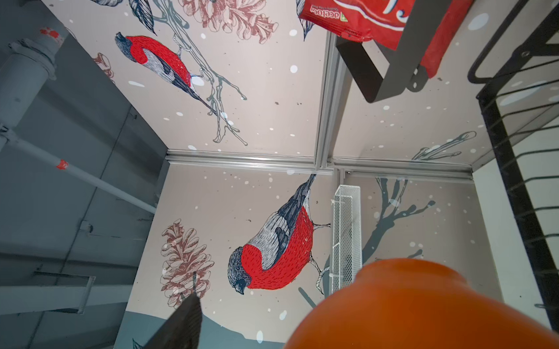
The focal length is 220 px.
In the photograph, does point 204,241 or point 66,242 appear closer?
point 204,241

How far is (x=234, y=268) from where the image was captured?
63.9cm

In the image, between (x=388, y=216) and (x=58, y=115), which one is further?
(x=58, y=115)

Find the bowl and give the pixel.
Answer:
(422, 325)

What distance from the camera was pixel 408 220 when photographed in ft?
2.124

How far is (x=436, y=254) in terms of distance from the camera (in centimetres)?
60.6

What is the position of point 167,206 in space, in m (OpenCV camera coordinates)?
(-0.373, 0.098, 0.730)

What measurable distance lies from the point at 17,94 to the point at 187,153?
4.204 feet

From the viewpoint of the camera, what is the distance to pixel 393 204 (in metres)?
0.670

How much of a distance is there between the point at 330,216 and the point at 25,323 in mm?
2993

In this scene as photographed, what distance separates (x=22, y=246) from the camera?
76.29 inches

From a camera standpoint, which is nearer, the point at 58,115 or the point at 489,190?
the point at 489,190

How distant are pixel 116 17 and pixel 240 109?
0.285 meters

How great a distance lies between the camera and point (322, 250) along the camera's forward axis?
2.095 ft

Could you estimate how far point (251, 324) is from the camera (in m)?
0.582

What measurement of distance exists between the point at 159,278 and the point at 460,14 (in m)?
0.793

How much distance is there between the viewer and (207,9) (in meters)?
0.378

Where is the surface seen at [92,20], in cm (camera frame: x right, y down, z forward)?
(-35.4, -27.2, 41.5)
